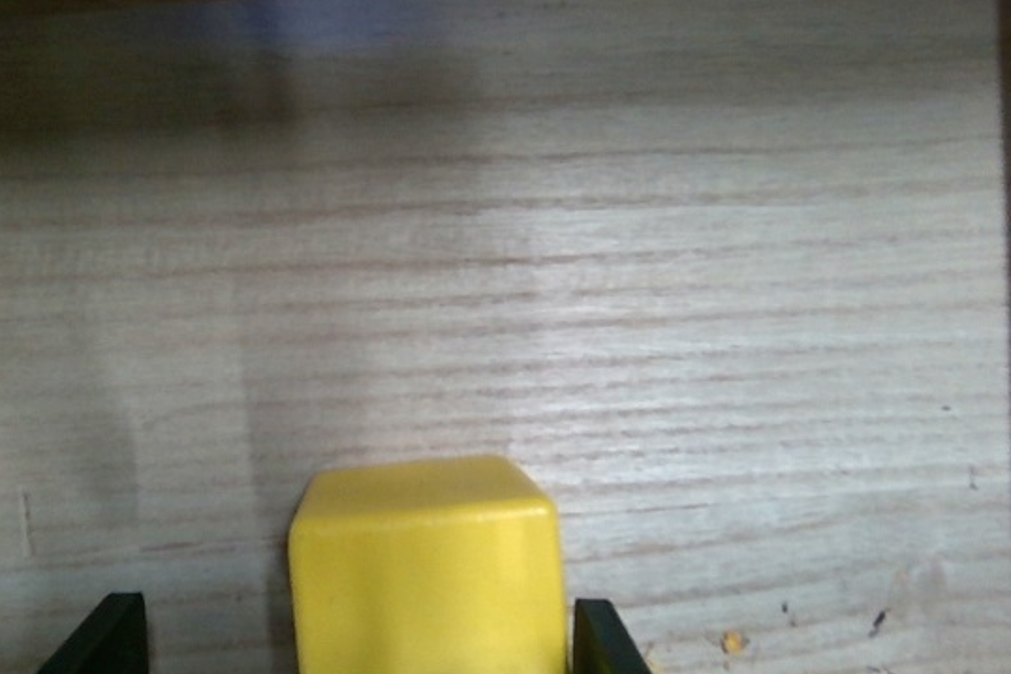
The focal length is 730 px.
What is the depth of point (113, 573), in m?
0.176
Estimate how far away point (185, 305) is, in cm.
17.4
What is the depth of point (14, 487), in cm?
17.4
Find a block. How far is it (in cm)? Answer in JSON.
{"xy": [429, 569], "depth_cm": 13.0}
